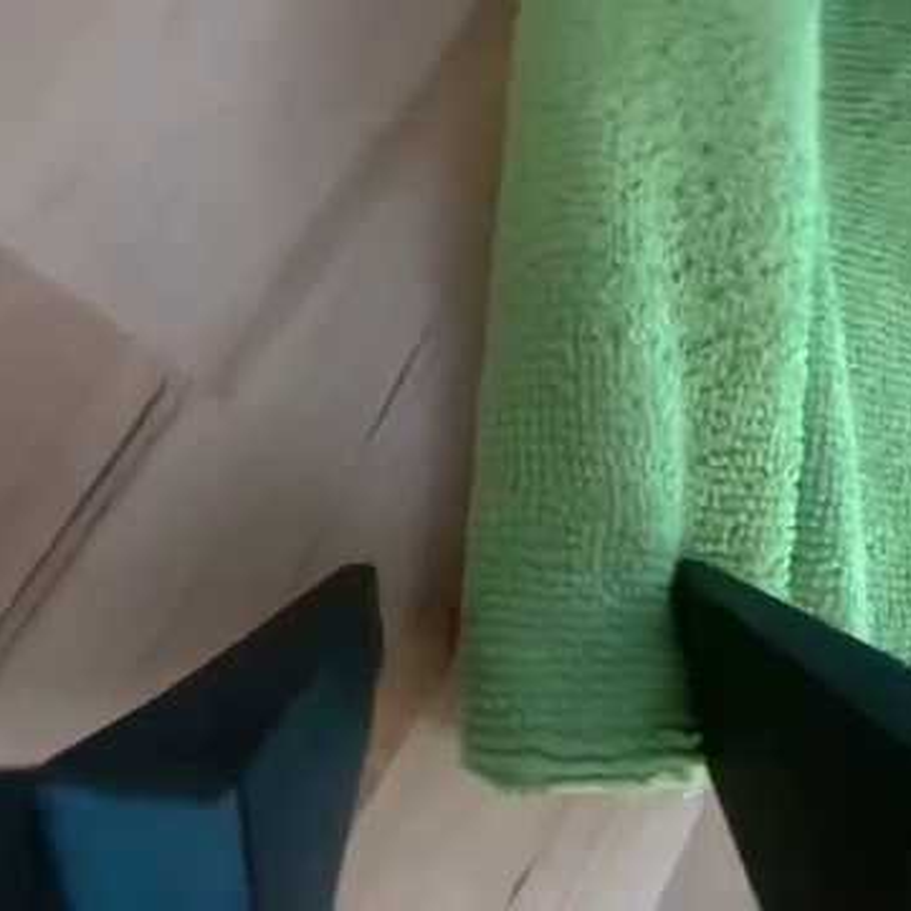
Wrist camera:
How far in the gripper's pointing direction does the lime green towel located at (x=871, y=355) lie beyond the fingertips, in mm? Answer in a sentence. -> For the fingertips to be even with the lime green towel, the arm must advance 26mm.
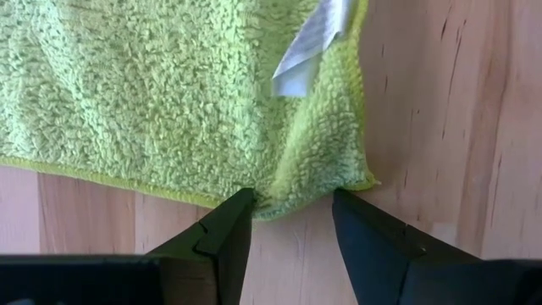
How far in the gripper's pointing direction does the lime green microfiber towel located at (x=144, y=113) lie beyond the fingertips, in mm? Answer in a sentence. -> For the fingertips to be even with the lime green microfiber towel, the arm must advance 7mm.
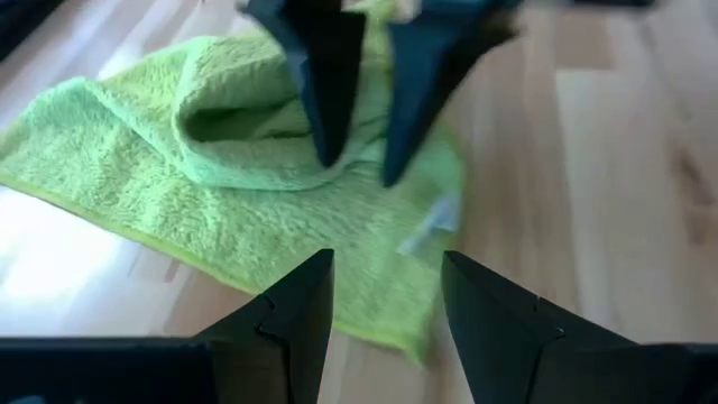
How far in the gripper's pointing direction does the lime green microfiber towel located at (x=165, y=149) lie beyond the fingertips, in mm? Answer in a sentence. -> For the fingertips to be even with the lime green microfiber towel, the arm must advance 100mm.
